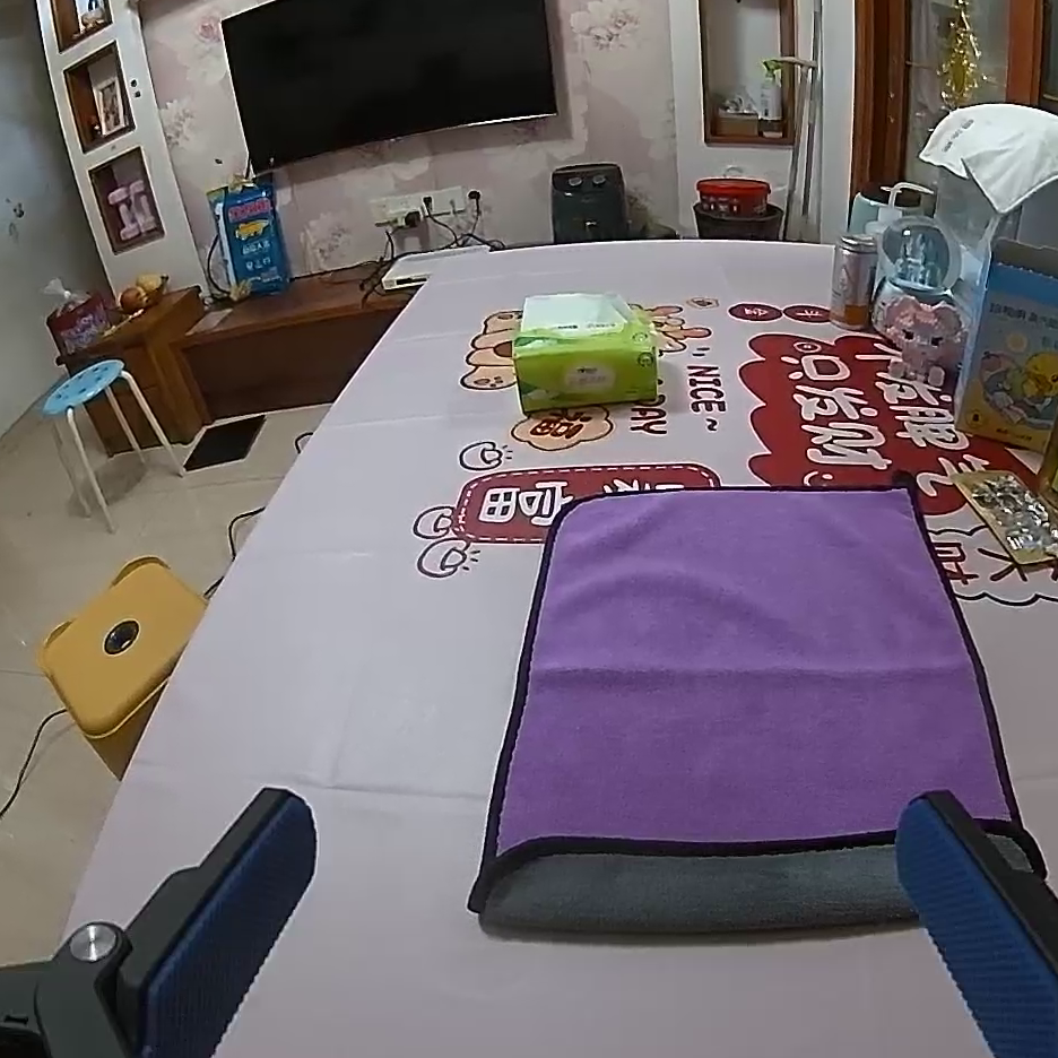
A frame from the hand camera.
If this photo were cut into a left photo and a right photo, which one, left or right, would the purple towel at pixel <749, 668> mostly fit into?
right

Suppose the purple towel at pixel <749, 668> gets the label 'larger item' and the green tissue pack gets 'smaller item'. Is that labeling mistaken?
no

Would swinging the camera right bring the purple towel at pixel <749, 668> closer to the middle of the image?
yes

